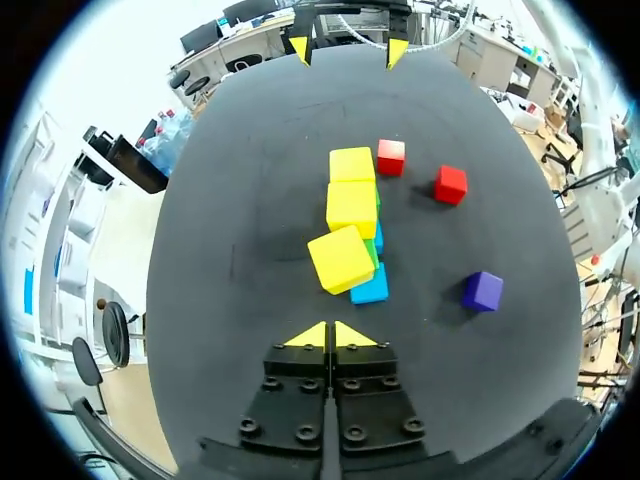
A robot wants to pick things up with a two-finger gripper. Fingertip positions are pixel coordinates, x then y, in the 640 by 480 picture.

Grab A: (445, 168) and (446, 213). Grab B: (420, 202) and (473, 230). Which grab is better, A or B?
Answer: A

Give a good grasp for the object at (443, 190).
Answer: [[426, 183], [467, 195]]

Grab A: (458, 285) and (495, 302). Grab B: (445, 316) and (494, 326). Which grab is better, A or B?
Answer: A

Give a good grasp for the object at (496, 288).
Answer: [[453, 284], [499, 304]]

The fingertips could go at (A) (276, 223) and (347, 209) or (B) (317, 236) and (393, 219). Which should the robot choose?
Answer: B

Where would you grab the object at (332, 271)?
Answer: [[320, 228], [390, 224]]

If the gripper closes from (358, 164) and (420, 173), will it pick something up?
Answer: Yes

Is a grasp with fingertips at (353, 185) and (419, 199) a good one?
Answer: No

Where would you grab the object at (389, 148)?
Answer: [[369, 160], [411, 165]]

